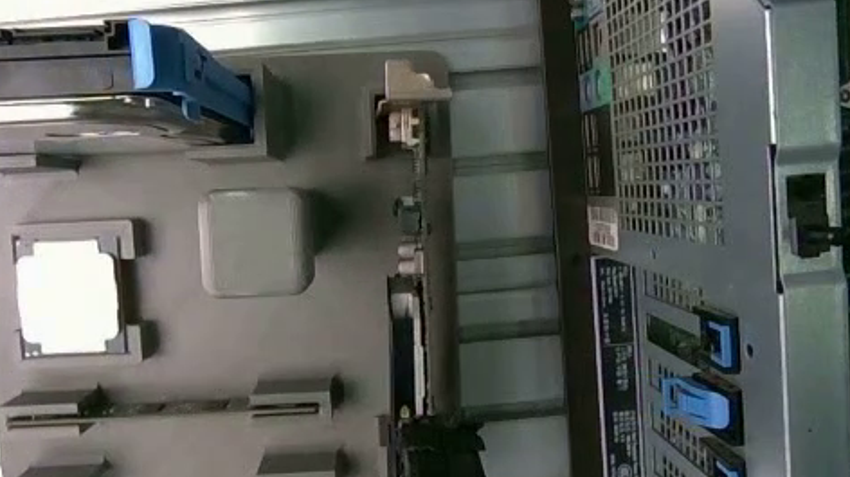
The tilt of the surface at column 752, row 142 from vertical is 3°.
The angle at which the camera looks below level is 86°.
